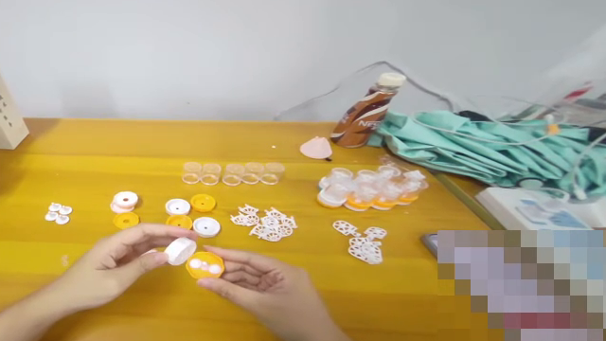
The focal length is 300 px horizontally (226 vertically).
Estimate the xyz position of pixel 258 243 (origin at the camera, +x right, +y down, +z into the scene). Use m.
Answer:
(-0.050, 0.120, 0.393)

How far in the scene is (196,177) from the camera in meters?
0.456

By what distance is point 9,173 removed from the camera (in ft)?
1.125

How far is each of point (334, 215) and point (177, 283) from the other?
0.254 meters

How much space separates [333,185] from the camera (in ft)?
1.581

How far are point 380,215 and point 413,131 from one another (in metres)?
0.205

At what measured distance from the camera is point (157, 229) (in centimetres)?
23.7

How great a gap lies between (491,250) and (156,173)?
1.349ft

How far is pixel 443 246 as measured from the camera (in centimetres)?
46.0

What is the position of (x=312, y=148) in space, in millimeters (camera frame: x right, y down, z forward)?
(14, -51, 605)

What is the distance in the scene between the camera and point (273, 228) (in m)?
0.422

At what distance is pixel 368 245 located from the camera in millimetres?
449

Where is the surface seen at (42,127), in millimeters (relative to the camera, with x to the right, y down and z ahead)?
(-493, -119, 458)

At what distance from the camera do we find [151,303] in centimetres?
28.4

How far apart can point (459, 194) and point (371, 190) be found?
168 mm

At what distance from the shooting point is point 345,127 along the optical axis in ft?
2.021

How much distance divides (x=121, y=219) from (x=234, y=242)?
152 millimetres

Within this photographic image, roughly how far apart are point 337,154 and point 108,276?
1.630ft
